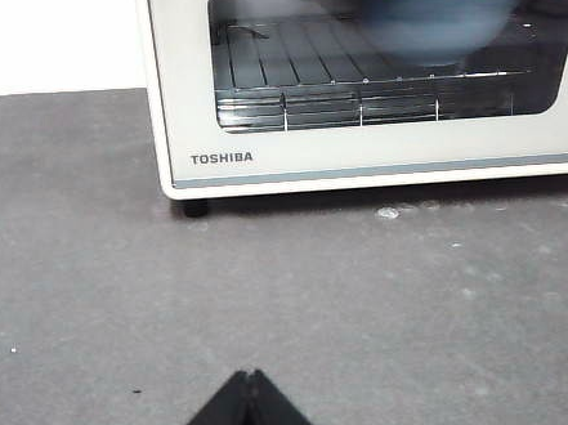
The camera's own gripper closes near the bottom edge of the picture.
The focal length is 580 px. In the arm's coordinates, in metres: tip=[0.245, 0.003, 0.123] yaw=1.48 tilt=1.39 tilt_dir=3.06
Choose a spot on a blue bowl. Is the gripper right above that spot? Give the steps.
Blue bowl: pixel (434, 19)
Spot straight below the gripper: below the image
Error right in the image ≈ 0.110 m
Error up in the image ≈ 0.289 m
Image right, in the arm's axes = (cos(yaw), sin(yaw)) = (cos(1.48), sin(1.48)) = (0.091, 0.996)
Image up, in the arm's axes = (-sin(yaw), cos(yaw)) = (-0.996, 0.091)
Move = error right × image right + error up × image up = 0.110 × (0.091, 0.996) + 0.289 × (-0.996, 0.091) = (-0.278, 0.136) m
Target = tip + move = (0.245, 0.003) + (-0.278, 0.136) = (-0.033, 0.139) m
Distance to move = √((-0.278)² + 0.136²) = 0.309 m
Lined up (within 0.02 m)? 0.309 ≥ 0.02, so no
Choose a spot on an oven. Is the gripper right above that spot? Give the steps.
Oven: pixel (393, 70)
Spot straight below the gripper: below the image
Error right in the image ≈ 0.089 m
Error up in the image ≈ 0.291 m
Image right, in the arm's axes = (cos(yaw), sin(yaw)) = (cos(1.48), sin(1.48)) = (0.091, 0.996)
Image up, in the arm's axes = (-sin(yaw), cos(yaw)) = (-0.996, 0.091)
Move = error right × image right + error up × image up = 0.089 × (0.091, 0.996) + 0.291 × (-0.996, 0.091) = (-0.282, 0.115) m
Target = tip + move = (0.245, 0.003) + (-0.282, 0.115) = (-0.037, 0.118) m
Distance to move = √((-0.282)² + 0.115²) = 0.305 m
Lined up (within 0.02 m)? 0.305 ≥ 0.02, so no
